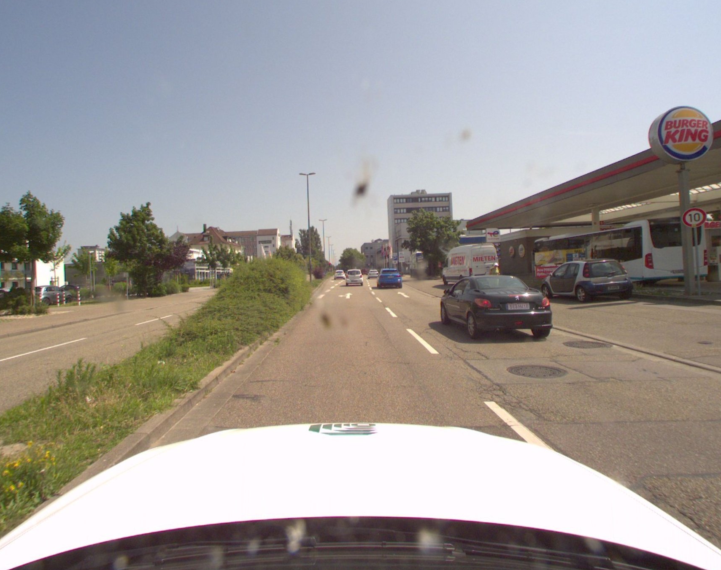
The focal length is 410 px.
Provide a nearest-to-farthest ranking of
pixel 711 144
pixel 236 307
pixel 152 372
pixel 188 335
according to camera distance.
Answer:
pixel 152 372, pixel 188 335, pixel 236 307, pixel 711 144

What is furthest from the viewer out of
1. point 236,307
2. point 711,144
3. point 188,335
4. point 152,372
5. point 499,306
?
point 711,144

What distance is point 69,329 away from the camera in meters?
13.7

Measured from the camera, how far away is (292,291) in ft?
42.0

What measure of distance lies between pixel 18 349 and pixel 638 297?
1855 centimetres

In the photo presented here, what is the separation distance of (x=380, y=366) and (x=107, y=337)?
8.58m

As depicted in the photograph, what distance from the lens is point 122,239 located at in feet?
91.2

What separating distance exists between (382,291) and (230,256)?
2970 centimetres

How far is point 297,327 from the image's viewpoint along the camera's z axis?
1088 cm

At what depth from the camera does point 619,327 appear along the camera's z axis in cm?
969

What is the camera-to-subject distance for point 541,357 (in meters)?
6.92

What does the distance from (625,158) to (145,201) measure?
98.1 ft

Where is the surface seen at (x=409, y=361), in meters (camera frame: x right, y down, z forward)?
(0.78, 1.23, 6.86)

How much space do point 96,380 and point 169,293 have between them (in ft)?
104

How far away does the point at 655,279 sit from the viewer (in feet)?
64.6

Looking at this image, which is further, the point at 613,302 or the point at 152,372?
the point at 613,302

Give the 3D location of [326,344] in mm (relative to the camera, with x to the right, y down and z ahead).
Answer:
(-707, 1189, 8347)

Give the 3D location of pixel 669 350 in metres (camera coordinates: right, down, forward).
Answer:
(5.24, 1.08, 7.36)

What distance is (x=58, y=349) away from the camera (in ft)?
30.4

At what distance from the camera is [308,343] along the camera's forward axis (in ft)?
27.9

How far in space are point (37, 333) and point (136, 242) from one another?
16.6 meters

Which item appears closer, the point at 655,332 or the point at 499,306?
the point at 499,306

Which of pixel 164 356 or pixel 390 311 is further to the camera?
pixel 390 311
